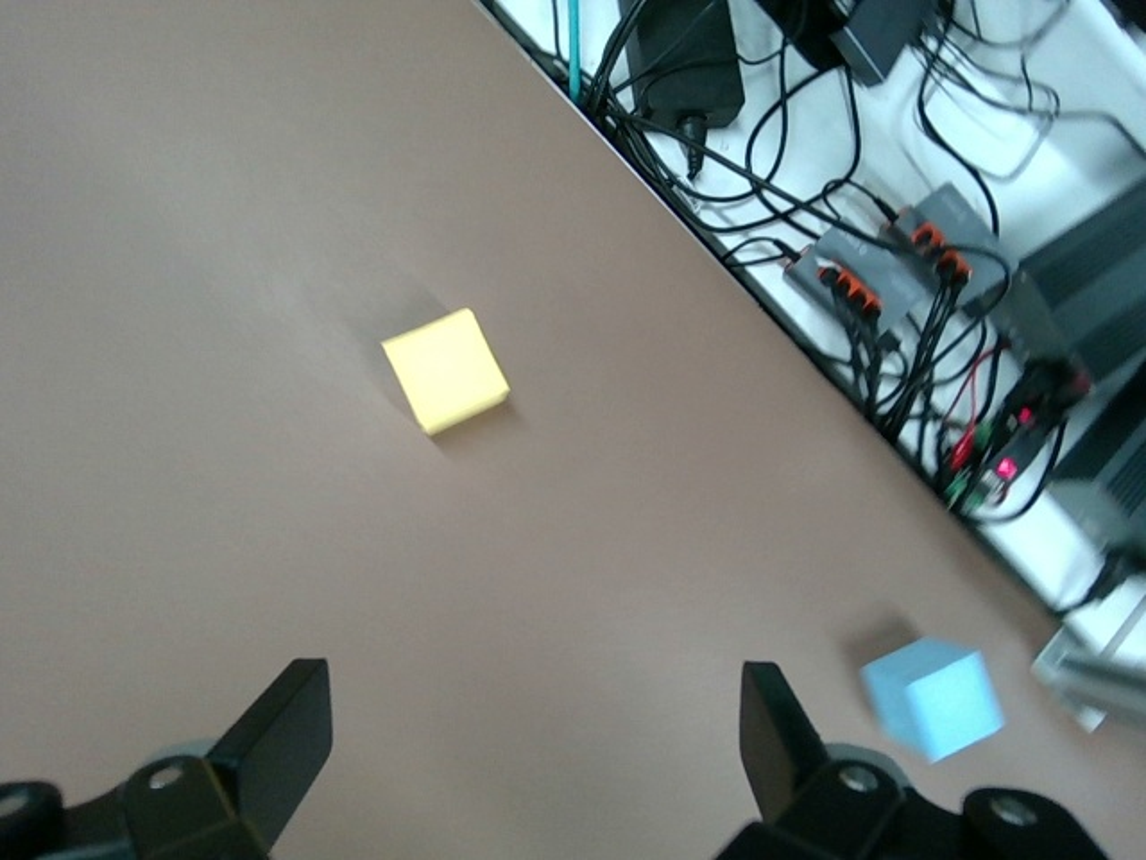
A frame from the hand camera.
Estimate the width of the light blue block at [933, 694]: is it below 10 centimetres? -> Yep
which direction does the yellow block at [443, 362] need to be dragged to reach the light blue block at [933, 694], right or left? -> Right
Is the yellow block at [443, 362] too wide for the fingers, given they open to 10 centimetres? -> Nope
